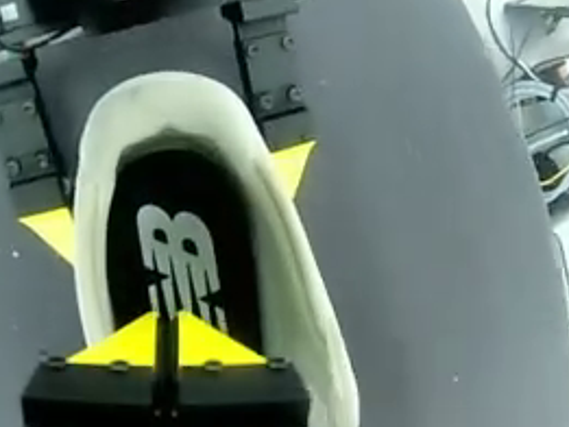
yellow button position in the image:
Not in frame
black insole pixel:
188,262
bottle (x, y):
Not in the image
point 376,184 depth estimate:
24.9 centimetres
